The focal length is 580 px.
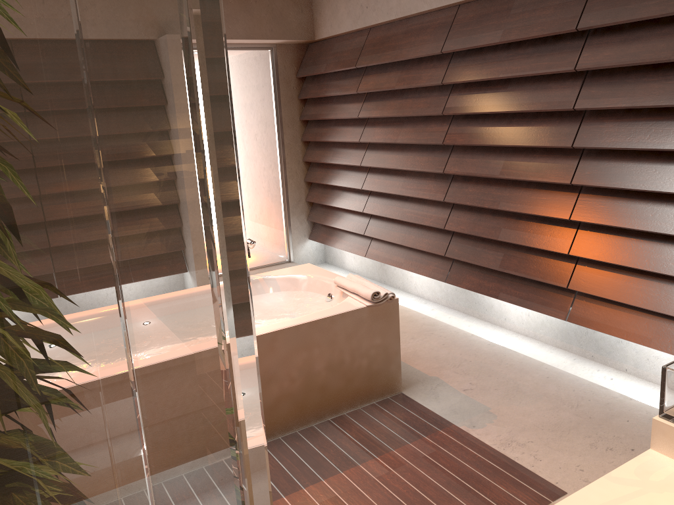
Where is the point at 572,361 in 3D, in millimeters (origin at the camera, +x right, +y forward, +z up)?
(1342, 3329, -621)

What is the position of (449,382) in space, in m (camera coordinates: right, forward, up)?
(0.58, 3.02, -0.67)

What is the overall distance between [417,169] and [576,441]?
7.13 feet

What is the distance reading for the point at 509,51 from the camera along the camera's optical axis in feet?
10.9

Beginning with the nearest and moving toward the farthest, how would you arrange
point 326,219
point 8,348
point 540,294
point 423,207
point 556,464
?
point 8,348 < point 556,464 < point 540,294 < point 423,207 < point 326,219

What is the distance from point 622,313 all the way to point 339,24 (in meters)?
3.12

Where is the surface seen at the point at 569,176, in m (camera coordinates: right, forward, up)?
(1.22, 3.05, 0.40)

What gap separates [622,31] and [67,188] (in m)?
3.04

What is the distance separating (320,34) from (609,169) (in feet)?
9.67

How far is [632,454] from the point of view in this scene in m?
2.32

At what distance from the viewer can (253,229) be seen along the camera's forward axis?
5.39m

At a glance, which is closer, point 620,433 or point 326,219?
point 620,433

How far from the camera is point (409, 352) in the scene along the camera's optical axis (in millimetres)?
3419

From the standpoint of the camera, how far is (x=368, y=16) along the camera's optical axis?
4.36 metres

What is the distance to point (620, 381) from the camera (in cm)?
307

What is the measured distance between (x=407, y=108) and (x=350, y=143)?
906 millimetres

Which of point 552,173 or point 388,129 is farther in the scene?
point 388,129

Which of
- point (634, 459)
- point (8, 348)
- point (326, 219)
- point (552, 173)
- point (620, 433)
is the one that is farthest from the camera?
point (326, 219)

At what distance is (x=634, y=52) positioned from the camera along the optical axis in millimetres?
2651

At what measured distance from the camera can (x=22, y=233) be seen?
0.28 meters

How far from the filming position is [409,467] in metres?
2.32

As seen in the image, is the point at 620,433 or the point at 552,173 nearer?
the point at 620,433
